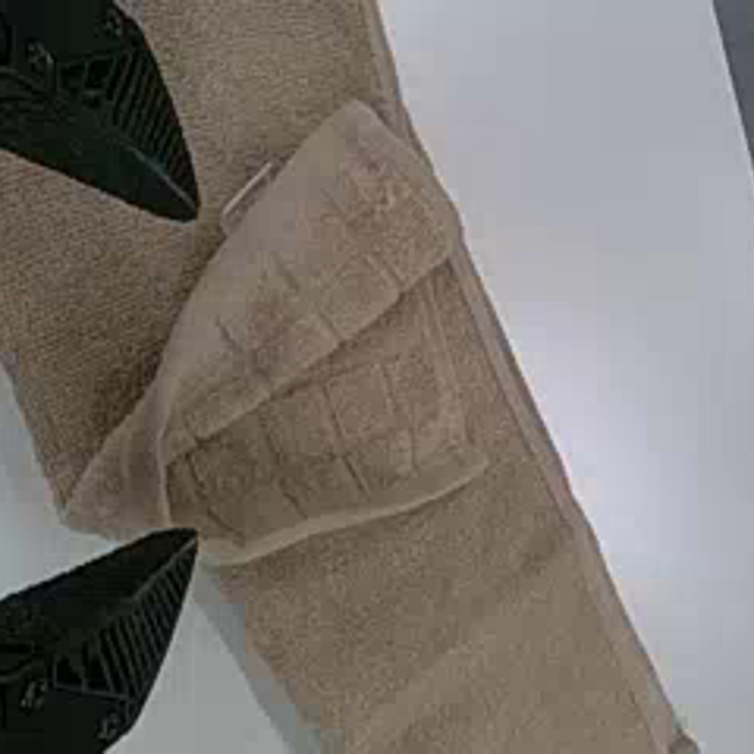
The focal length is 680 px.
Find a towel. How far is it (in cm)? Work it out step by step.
Location: (271, 391)
Endpoints: (68, 523), (501, 337)
Size in pixels = √((501 - 68)² + (523 - 337)²) = 471 px
Physical size ≈ 19.1 cm
Distance = focal length × physical size / size in pixels = 680 × 19.1 / 471 = 27.6 cm
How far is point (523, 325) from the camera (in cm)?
33.8
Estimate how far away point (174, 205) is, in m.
0.17
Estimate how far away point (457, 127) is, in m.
0.31
